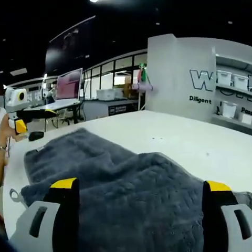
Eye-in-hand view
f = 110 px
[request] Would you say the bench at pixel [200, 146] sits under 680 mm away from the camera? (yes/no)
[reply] Yes.
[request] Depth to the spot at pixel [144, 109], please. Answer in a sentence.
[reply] In this image, the depth of the spot at pixel [144, 109] is roughly 2902 mm.
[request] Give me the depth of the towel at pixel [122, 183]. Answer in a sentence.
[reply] From where the picture was taken, the towel at pixel [122, 183] is about 206 mm away.
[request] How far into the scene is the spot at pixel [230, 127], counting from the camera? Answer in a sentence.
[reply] The spot at pixel [230, 127] is at a depth of 1601 mm.
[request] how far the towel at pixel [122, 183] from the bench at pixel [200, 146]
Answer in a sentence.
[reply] The segment joining the towel at pixel [122, 183] and the bench at pixel [200, 146] has a length of 348 mm.
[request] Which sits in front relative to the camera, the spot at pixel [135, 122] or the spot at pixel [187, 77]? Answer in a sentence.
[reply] Looking at the spot at pixel [135, 122] and the spot at pixel [187, 77], what sits nearer the lens is the spot at pixel [135, 122].
